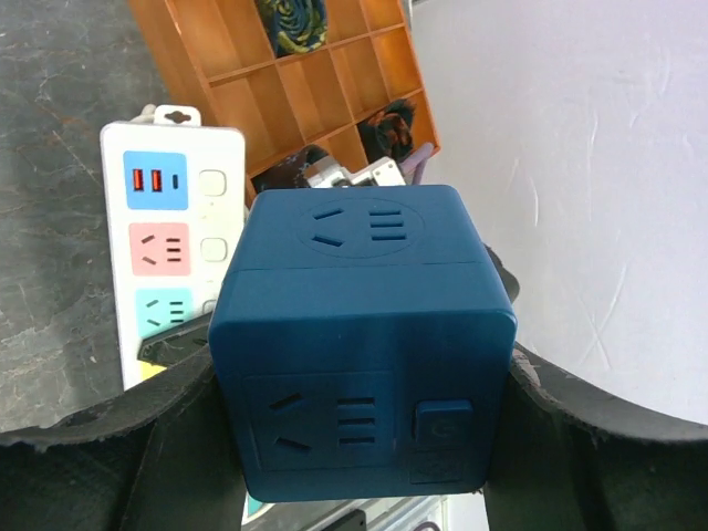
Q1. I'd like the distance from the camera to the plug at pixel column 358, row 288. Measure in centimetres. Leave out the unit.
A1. 9.5

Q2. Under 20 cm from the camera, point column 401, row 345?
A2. yes

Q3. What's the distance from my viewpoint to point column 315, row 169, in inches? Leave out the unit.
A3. 12.5

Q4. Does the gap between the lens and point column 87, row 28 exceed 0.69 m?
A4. no

